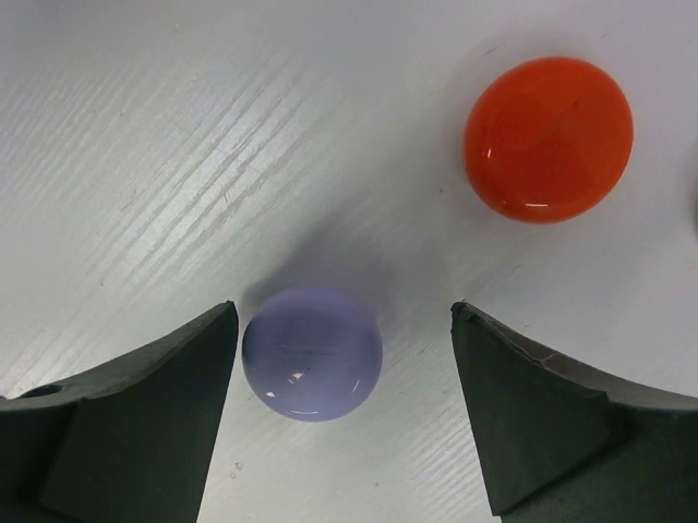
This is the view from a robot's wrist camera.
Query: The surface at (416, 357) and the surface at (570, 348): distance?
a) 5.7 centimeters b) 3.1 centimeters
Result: a
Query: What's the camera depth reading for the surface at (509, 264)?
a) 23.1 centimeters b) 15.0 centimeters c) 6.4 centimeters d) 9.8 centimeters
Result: b
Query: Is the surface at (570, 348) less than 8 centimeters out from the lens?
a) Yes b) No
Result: b
